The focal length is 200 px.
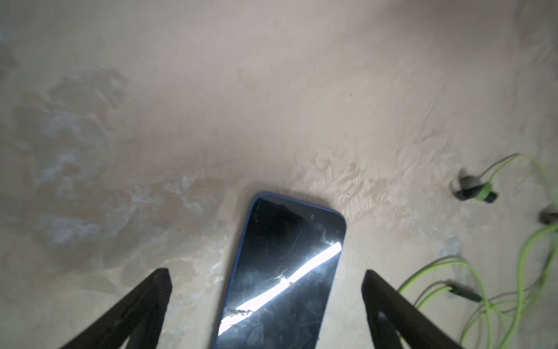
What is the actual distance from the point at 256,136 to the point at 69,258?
0.121 meters

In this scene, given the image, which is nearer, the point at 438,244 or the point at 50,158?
the point at 50,158

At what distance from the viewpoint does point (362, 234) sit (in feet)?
0.486

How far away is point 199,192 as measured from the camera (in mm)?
119

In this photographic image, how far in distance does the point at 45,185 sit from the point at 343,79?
0.617 ft

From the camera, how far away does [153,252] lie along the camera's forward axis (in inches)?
4.51

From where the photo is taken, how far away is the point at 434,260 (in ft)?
0.544

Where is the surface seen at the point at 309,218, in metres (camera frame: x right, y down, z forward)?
(0.027, 0.032, 0.134)

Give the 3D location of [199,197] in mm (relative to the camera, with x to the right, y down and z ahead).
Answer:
(-43, 16, 119)

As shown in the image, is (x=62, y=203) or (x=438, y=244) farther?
(x=438, y=244)

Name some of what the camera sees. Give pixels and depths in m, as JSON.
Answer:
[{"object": "phone", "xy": [287, 271], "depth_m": 0.134}]

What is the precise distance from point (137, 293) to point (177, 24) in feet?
0.428

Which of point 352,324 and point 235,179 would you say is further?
point 352,324

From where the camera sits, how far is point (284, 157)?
0.131 metres

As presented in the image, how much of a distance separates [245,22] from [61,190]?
138mm

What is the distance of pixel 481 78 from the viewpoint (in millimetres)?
171

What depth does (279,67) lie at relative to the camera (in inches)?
5.06

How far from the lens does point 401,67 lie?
0.151 meters
